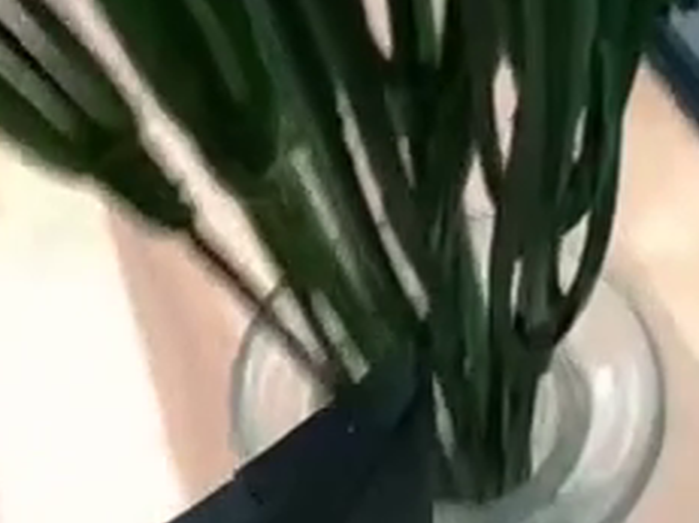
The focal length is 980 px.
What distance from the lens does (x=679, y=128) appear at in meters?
0.33

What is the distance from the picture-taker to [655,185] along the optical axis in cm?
31.4

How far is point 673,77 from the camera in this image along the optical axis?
1.108ft

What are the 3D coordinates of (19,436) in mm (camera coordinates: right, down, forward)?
(-84, 45, 270)

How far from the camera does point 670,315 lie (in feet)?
0.93

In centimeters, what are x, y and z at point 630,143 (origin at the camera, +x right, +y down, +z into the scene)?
(9.7, -4.0, 32.6)

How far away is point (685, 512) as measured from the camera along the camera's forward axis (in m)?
0.25

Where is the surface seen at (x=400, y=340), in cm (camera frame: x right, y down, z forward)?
(0.6, 0.9, 11.3)

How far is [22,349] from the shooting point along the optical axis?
28.6 cm

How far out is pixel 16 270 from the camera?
0.992 ft

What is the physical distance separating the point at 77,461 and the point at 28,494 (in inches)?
0.53

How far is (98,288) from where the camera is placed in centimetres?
29.7

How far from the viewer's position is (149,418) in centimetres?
27.1
